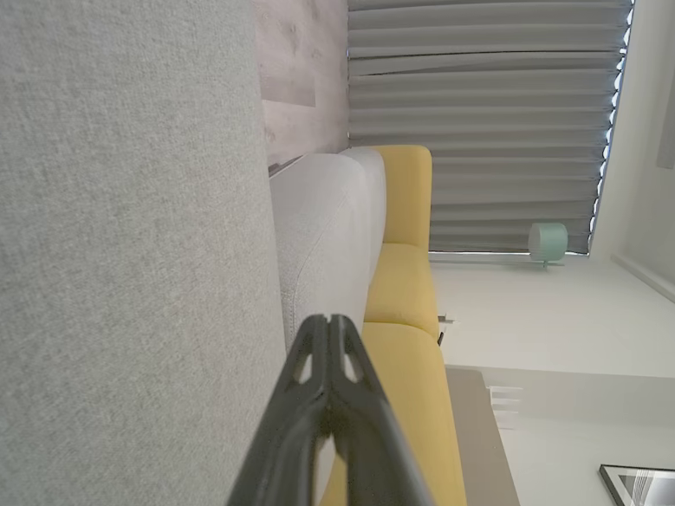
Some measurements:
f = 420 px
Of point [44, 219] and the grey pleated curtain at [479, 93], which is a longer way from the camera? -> The grey pleated curtain at [479, 93].
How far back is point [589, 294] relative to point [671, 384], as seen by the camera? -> About 0.94 m.
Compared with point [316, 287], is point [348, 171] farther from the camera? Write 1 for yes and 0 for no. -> 1
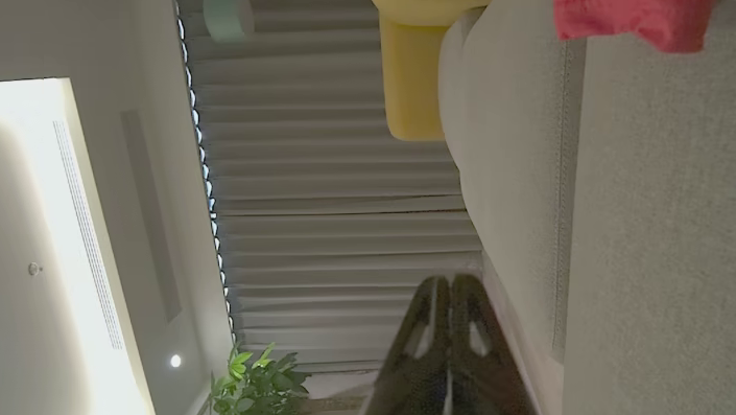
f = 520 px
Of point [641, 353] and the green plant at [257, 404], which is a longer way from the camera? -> The green plant at [257, 404].
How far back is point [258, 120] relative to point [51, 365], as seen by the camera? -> About 0.87 m.
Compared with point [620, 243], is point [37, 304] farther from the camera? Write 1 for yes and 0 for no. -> 1
